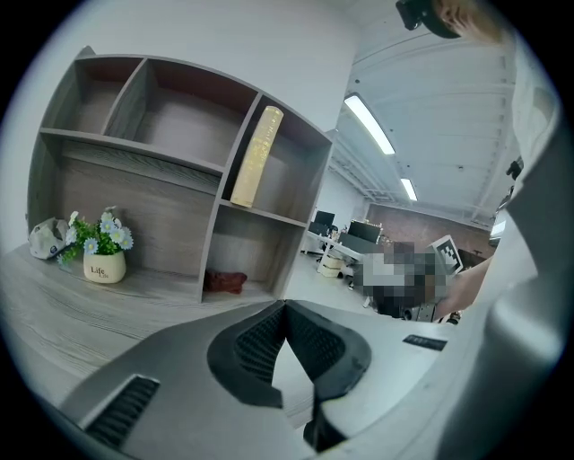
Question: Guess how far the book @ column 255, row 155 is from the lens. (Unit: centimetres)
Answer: 24.8

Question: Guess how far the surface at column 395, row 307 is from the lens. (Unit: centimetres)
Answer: 17.3

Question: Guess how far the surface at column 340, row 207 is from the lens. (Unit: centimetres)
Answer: 404.5

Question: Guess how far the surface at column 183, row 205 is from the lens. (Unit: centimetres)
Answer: 33.4

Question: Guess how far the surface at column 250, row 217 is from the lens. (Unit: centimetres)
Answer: 44.8

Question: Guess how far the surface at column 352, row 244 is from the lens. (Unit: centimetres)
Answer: 235.4

